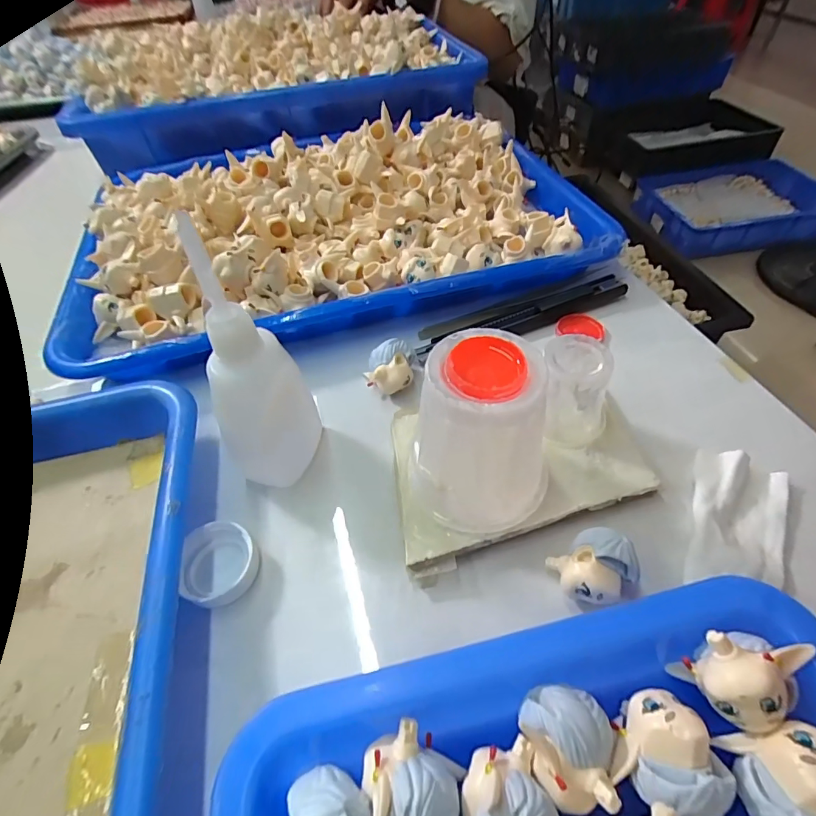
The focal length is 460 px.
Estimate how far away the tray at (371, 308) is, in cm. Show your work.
Opposite edges: (42, 351), (622, 230)
Real span across the line of sight ~ 41.3 cm
Span in the image = sqrt((622 - 42)**2 + (351 - 230)**2) = 592 px
Depth = focal length * real span / span in the image = 460 * 41.3 / 592 = 32.1 cm
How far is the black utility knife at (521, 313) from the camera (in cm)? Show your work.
Opposite edges: (414, 351), (623, 282)
Real span across the line of sight ~ 12.7 cm
Span in the image = sqrt((623 - 414)**2 + (351 - 282)**2) = 220 px
Depth = focal length * real span / span in the image = 460 * 12.7 / 220 = 26.6 cm
